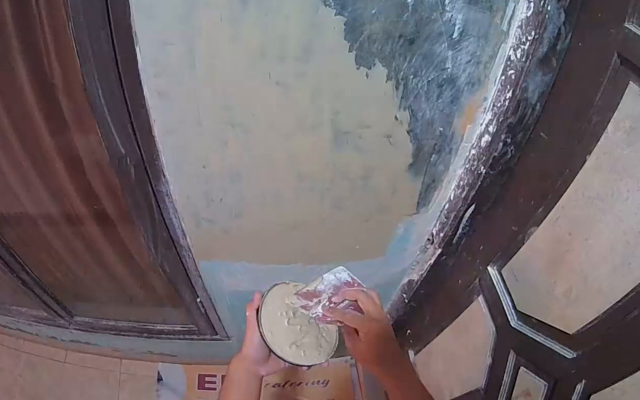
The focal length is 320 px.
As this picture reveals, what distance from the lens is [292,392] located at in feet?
4.25

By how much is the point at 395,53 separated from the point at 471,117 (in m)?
0.20

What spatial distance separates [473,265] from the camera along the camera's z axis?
69.5cm

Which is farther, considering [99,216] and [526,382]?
[99,216]

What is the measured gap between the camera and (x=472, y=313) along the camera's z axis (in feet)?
2.29

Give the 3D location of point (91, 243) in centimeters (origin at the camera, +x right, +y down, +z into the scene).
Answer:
(-89.8, 16.9, 99.4)

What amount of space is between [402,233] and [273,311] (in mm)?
397

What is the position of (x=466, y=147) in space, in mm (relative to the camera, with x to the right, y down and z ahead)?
(286, -104, 565)

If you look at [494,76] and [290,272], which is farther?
[290,272]

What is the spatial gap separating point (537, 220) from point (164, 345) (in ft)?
4.47

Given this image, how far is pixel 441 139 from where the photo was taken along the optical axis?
0.55 m

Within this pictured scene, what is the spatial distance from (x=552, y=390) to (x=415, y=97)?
23.50 inches

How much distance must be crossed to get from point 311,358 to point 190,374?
1235 mm

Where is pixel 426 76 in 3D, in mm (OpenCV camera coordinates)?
(168, -195, 452)

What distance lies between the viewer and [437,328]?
86.1 centimetres

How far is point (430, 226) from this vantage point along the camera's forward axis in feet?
2.40

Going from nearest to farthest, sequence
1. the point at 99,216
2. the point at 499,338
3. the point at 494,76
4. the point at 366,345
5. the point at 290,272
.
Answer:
the point at 366,345
the point at 494,76
the point at 499,338
the point at 290,272
the point at 99,216

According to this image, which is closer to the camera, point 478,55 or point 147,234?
point 478,55

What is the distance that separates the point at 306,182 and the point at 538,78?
1.515 ft

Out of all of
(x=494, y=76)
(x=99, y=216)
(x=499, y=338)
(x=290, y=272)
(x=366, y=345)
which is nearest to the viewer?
(x=366, y=345)

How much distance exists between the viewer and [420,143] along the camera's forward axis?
550mm

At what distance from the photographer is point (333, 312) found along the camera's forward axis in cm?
44.8

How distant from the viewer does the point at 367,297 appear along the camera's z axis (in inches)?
17.36
